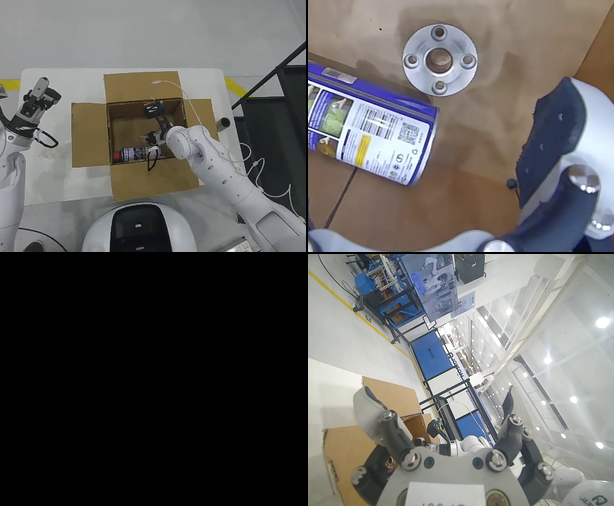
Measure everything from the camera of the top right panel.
what is distance of the can seen at (323, 117) to the camera
6.7 inches

what is distance of the point at (385, 40) to the camera
8.2 inches

what is distance of the round metal flange seen at (441, 60) to the camera
7.8 inches

what is distance of the point at (596, 227) to the camera
3.3 inches

